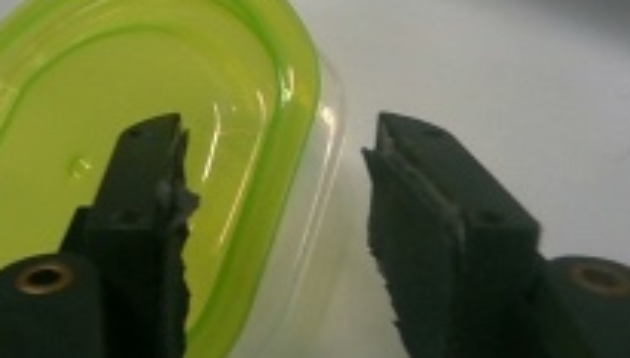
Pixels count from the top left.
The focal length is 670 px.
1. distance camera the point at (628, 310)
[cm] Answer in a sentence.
The camera is 7.2 centimetres from the point at (628, 310).
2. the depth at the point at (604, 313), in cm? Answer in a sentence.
The depth is 7.0 centimetres.
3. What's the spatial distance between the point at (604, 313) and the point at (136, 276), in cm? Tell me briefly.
About 4.7 centimetres, straight-line.
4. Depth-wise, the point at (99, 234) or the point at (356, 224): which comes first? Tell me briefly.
The point at (99, 234).
